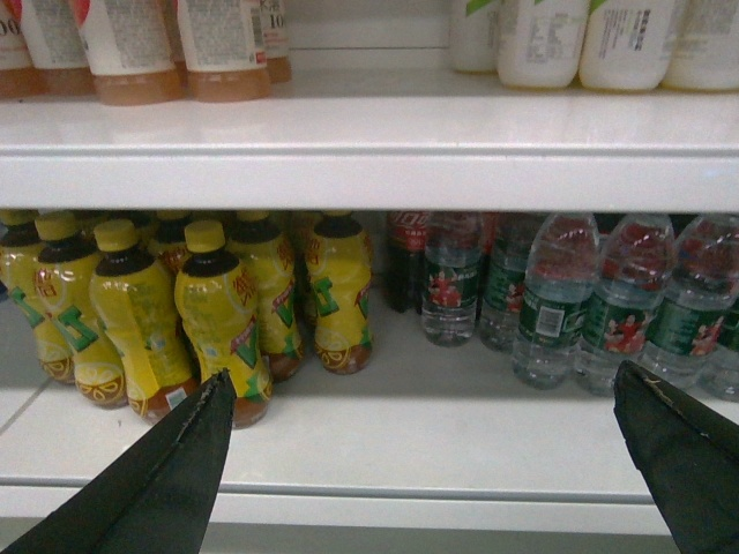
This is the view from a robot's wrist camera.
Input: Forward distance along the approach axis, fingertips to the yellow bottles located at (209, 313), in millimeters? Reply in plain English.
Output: About 238 mm along the axis.
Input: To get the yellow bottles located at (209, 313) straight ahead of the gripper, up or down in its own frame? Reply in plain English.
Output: Move down.
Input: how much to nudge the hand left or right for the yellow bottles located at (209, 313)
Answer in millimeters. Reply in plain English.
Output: Close to 144 mm to the left.
